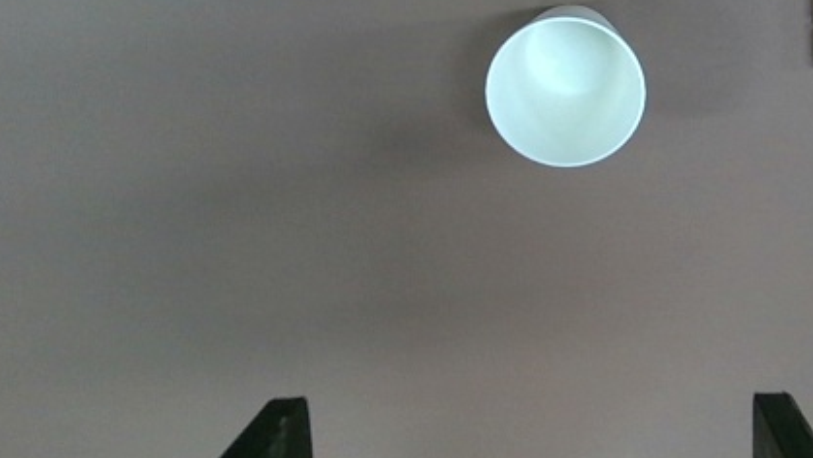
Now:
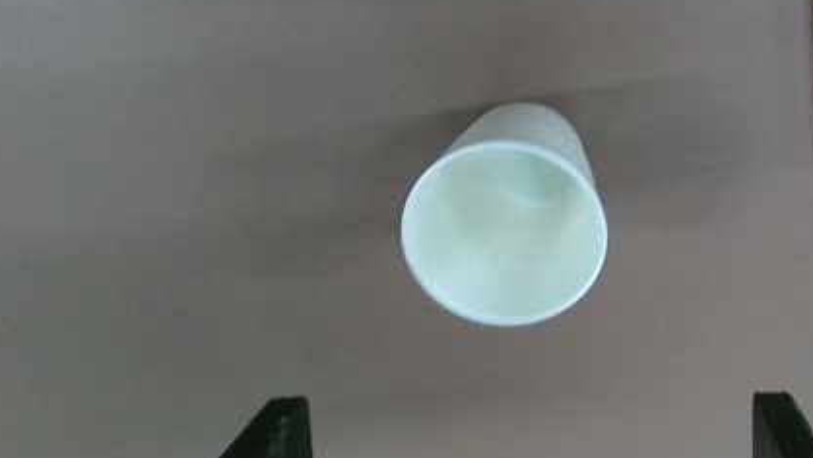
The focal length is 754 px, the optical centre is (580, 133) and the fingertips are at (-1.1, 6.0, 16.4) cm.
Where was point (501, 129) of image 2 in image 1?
[564, 13]
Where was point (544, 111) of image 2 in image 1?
[591, 10]
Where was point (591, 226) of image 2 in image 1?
[632, 92]
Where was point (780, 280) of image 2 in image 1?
[775, 163]
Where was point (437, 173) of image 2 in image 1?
[513, 45]
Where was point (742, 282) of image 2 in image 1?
[743, 164]
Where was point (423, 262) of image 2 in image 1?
[501, 113]
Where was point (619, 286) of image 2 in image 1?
[642, 165]
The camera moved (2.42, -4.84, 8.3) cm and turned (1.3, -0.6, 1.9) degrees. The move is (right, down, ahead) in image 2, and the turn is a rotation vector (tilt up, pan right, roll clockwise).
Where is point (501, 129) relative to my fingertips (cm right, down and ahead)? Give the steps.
Same point in image 1: (564, 13)
Lens distortion: small
Corrected for the turn = (564, 13) rotated by (-1.3, 0.6, -1.9) degrees = (568, 31)
Shift in y = 31 - 129 = -98 px
Pixels from centre = 31 - 133 = -102 px
Depth = (focal length * move down - pixels from centre * move ahead) / shift = (754 * (-4.84) - (-102) * 8.3) / (-98) = (-3649.36 - (-846.6)) / (-98) = -2802.76 / (-98) = 28.6 cm
Right of the camera = (x - centre x) * depth / focal length = (501 - 580) * 28.6 / 754 = -3.0 cm
Down from the camera = (y - centre y) * depth / focal length = (129 - 133) * 28.6 / 754 = -0.2 cm
From the fingertips = (right, down, depth) - fingertips = (-3.0, -0.2, 28.6) - (-1.1, 6.0, 16.4) = (-1.9, -6.2, 12.2) cm
Between the fingers? no
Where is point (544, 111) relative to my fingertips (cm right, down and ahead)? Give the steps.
Same point in image 1: (591, 10)
Lens distortion: small
Corrected for the turn = (591, 10) rotated by (-1.3, 0.6, -1.9) degrees = (595, 27)
Shift in y = 27 - 111 = -84 px
Pixels from centre = 27 - 133 = -106 px
Depth = (focal length * move down - pixels from centre * move ahead) / shift = (754 * (-4.84) - (-106) * 8.3) / (-84) = (-3649.36 - (-879.8)) / (-84) = -2769.56 / (-84) = 33.0 cm
Right of the camera = (x - centre x) * depth / focal length = (544 - 580) * 33.0 / 754 = -1.6 cm
Down from the camera = (y - centre y) * depth / focal length = (111 - 133) * 33.0 / 754 = -1.0 cm
From the fingertips = (right, down, depth) - fingertips = (-1.6, -1.0, 33.0) - (-1.1, 6.0, 16.4) = (-0.5, -7.0, 16.6) cm
Between the fingers? no
